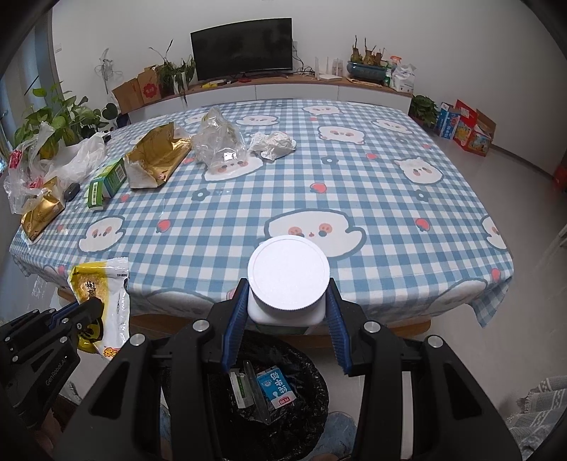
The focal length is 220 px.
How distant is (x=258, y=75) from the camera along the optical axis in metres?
1.340

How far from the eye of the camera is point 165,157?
367 mm

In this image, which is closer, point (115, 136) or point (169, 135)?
point (169, 135)

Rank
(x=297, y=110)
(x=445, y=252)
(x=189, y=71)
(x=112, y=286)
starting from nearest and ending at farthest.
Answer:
(x=112, y=286)
(x=445, y=252)
(x=297, y=110)
(x=189, y=71)

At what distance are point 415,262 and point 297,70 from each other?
1.662 metres

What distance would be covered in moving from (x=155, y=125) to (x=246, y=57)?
1.113 m

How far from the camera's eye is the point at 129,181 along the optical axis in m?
0.306

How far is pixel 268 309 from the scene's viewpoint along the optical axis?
9.3 cm

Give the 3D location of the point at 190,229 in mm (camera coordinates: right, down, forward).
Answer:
(-128, -1, 264)

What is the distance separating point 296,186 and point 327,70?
1.555m

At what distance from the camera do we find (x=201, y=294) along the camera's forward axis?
0.681 ft

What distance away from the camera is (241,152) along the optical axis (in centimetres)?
35.0

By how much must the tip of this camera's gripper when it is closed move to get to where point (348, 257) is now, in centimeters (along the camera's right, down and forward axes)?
(6.4, -0.7, 10.5)

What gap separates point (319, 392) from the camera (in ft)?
0.961

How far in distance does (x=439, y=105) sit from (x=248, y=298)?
2.269m

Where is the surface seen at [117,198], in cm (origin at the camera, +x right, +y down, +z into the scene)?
(-32.3, -6.1, 31.6)

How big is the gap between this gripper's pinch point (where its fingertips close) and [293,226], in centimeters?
14.1

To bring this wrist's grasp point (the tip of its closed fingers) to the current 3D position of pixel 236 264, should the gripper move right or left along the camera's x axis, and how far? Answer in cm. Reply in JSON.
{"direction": "left", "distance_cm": 5.8}

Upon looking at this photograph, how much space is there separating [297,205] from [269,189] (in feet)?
0.172

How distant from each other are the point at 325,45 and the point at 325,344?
5.798 ft

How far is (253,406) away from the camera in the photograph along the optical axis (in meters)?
0.450

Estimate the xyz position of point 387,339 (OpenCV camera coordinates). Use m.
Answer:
(0.035, 0.038, 0.065)

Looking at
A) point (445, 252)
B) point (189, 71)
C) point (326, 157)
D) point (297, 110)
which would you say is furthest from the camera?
point (189, 71)

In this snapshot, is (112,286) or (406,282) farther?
(406,282)

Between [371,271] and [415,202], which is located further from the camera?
[415,202]

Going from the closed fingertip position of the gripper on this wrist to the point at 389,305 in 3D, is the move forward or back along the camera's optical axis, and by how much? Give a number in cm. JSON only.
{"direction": "forward", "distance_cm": 7.6}

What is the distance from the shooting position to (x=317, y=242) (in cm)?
24.8
